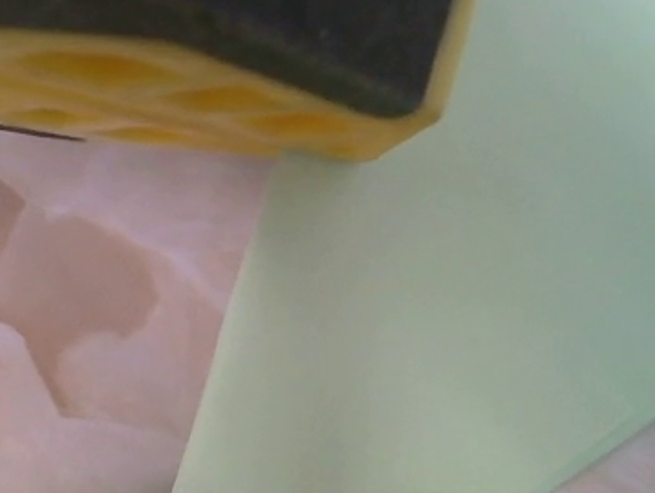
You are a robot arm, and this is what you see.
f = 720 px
| camera range to pixel (26, 321) | 11 cm |
| camera range to pixel (249, 162) | 13 cm |
| larger camera distance pixel (379, 418) or pixel (619, 41) | pixel (619, 41) |
| pixel (562, 486) depth | 11 cm |
| estimated depth of pixel (183, 270) | 12 cm |
